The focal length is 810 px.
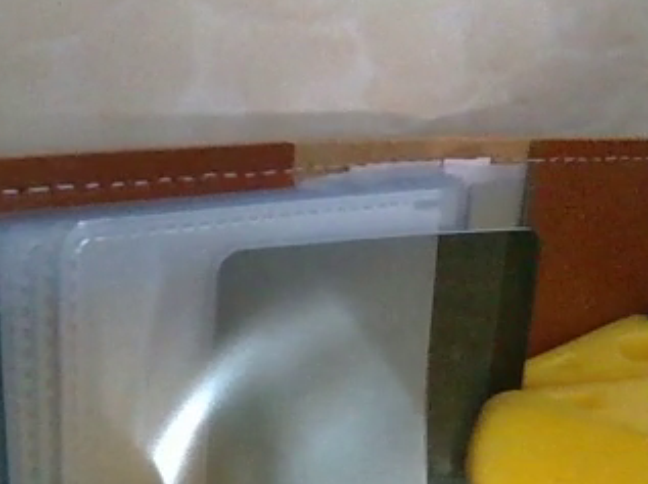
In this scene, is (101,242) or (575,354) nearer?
(101,242)

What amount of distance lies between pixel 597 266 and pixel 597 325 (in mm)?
11

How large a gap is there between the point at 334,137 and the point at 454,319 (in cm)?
3.1

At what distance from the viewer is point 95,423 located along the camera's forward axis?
8.6 cm

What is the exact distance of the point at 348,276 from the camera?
103 mm

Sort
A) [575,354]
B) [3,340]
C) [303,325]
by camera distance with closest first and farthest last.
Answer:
[3,340] < [303,325] < [575,354]

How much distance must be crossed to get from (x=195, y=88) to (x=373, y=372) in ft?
0.15

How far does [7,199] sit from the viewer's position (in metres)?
0.08

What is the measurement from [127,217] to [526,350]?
70 millimetres

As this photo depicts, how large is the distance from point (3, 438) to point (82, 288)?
0.057ft

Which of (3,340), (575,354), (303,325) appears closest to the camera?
(3,340)

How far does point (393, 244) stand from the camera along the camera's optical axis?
0.351ft

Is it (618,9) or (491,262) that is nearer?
(491,262)

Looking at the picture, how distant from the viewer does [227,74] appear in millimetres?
97

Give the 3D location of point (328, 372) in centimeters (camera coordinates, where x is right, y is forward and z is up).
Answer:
(0.0, 10.5, -1.7)

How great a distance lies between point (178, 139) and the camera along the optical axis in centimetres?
9.5

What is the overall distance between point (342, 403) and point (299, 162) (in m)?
0.03

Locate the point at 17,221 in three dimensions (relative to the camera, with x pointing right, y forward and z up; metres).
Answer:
(-0.031, 0.078, 0.002)

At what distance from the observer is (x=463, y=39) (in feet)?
0.40

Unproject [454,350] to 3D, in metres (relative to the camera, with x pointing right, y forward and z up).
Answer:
(0.019, 0.118, -0.016)

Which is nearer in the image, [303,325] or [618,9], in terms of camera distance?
[303,325]

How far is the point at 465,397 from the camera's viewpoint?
0.12 metres

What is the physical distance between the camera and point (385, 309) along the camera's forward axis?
0.11 metres
